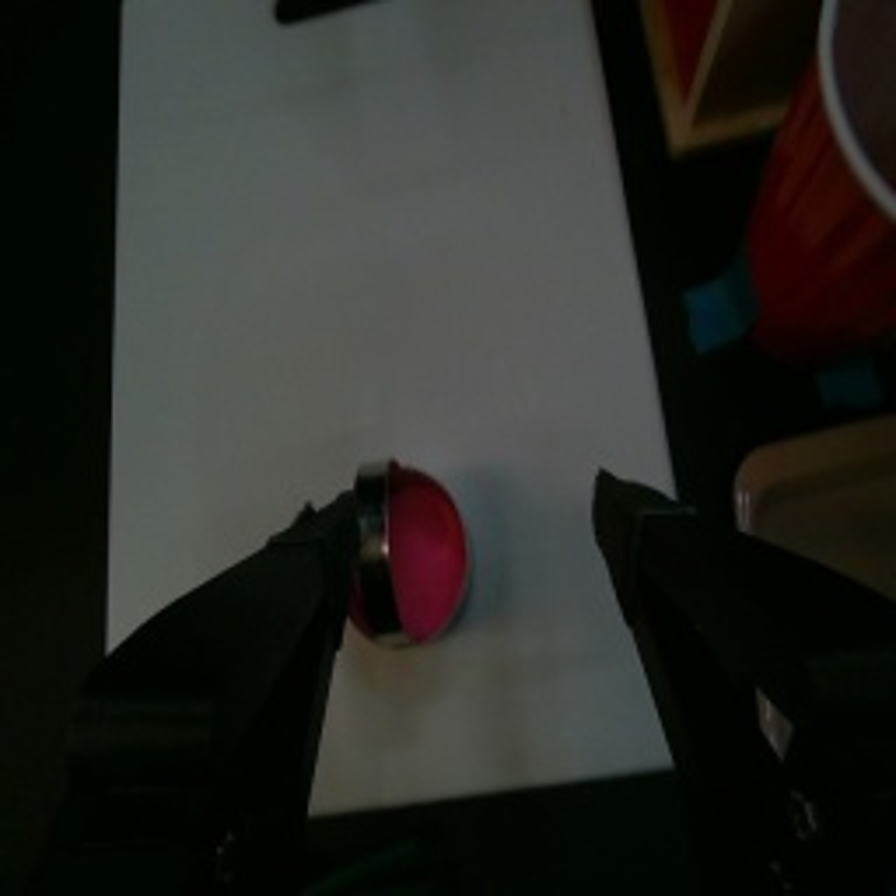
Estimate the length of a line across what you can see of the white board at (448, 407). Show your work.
True size ≈ 27.7 cm
Edge pixels: (113, 407), (659, 407)
Size in pixels = 659 − 113 = 546 px
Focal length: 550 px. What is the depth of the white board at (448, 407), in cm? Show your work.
Distance = focal length × true size ÷ size in pixels = 550 × 27.7 ÷ 546 = 27.9 cm
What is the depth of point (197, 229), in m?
0.304
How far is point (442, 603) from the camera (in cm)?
22.7
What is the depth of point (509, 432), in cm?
25.4
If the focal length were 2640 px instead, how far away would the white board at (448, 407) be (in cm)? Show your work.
Distance = focal length × true size ÷ size in pixels = 2640 × 27.7 ÷ 546 = 133.9 cm
